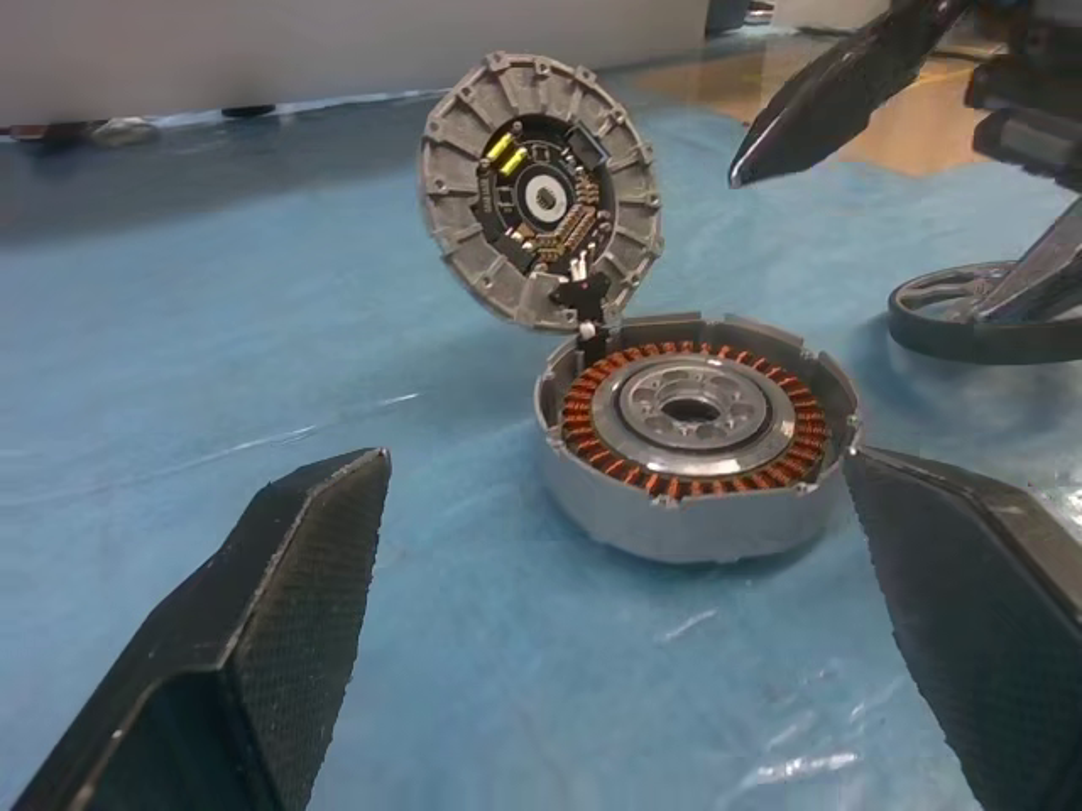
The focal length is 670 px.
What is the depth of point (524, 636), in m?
0.17
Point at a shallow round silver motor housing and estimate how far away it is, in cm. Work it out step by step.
Position in the image: (697, 418)
Edges: (546, 439), (856, 439)
Span in the image = 856 - 546 = 310 px
Actual span ≈ 8.2 cm
Distance from the camera = focal length × actual span / span in the image = 670 × 8.2 / 310 = 17.7 cm
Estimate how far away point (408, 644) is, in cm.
16.5
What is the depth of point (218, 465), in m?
0.22
